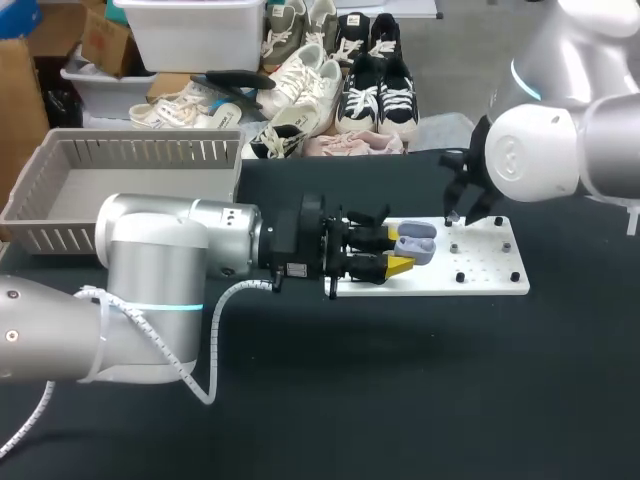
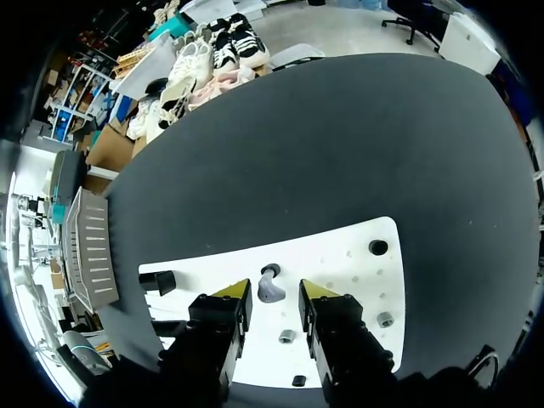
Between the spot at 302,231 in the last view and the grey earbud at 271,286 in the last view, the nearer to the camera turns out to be the grey earbud at 271,286 in the last view.
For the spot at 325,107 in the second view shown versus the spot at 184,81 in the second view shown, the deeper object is the spot at 184,81 in the second view shown.
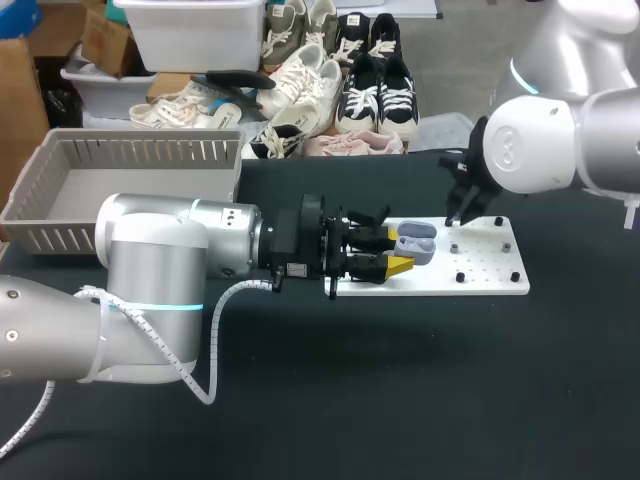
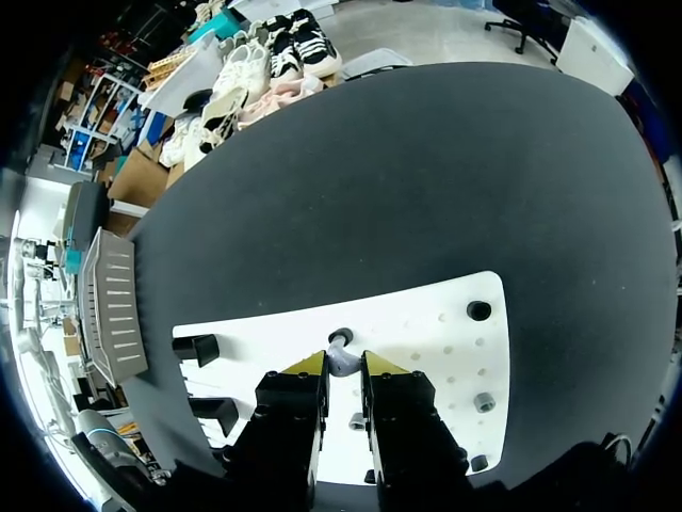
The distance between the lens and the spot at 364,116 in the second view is 130 mm.
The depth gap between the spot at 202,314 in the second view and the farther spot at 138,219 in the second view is 139 mm.
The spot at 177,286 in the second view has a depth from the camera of 163 mm.
